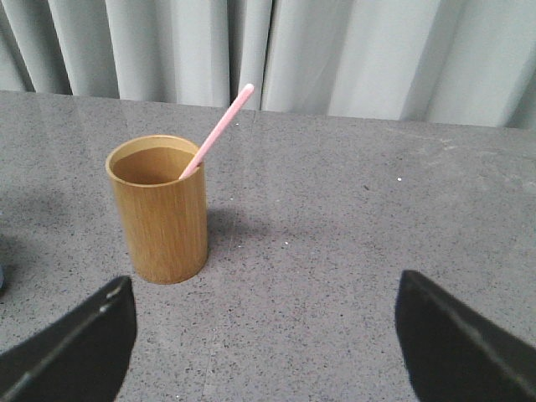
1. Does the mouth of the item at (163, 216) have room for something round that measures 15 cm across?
no
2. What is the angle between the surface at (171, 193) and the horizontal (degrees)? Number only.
87
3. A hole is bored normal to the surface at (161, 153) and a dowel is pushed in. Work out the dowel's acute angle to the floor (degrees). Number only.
6
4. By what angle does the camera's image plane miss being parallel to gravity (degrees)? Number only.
41
